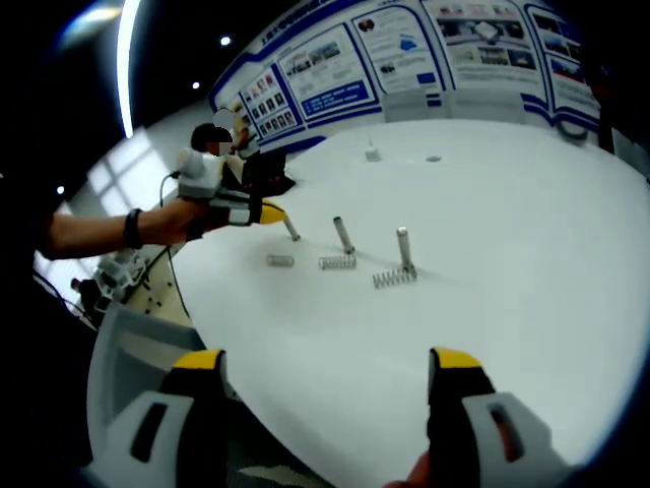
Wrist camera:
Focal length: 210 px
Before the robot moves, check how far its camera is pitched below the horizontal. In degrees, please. 35 deg
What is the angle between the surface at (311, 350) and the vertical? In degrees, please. 90 deg
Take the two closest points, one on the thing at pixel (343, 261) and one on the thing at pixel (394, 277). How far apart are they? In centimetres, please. 3.8 cm
